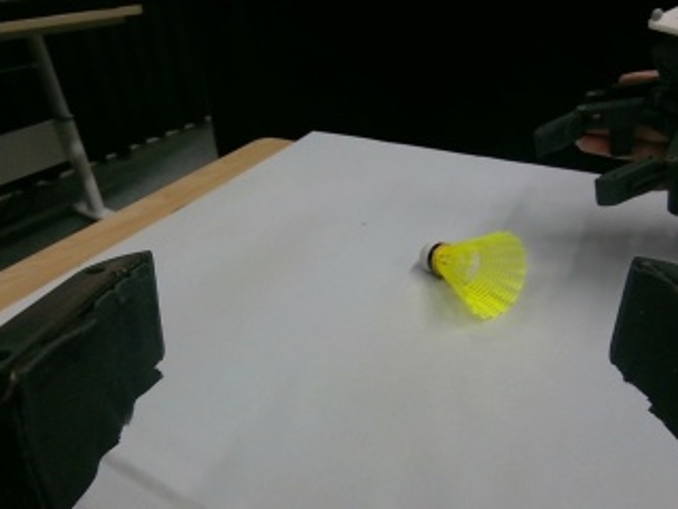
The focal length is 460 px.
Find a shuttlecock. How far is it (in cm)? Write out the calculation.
Position in the image: (482, 272)
Opposite edges: (470, 238), (486, 319)
Apparent size = sqrt((486 - 470)**2 + (319 - 238)**2) = 83 px
Physical size ~ 6.1 cm
Depth = focal length * physical size / apparent size = 460 * 6.1 / 83 = 33.8 cm
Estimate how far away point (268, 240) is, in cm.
44.0
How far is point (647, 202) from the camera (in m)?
0.47
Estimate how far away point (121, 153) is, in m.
2.52
